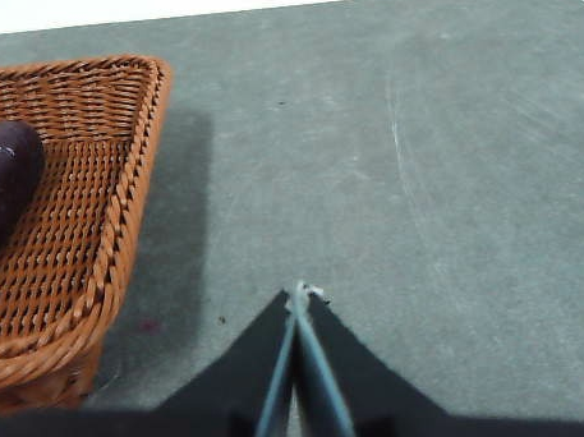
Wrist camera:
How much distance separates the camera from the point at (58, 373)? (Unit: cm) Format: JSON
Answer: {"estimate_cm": 22.9}
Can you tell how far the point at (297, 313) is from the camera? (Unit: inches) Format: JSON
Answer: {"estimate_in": 4.5}
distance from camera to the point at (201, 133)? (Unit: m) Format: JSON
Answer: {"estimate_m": 0.444}
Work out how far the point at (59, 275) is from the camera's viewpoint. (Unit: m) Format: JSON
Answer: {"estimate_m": 0.313}
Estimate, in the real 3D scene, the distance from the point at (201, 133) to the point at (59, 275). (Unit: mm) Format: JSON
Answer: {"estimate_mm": 171}
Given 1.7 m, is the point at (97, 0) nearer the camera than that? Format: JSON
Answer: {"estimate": true}
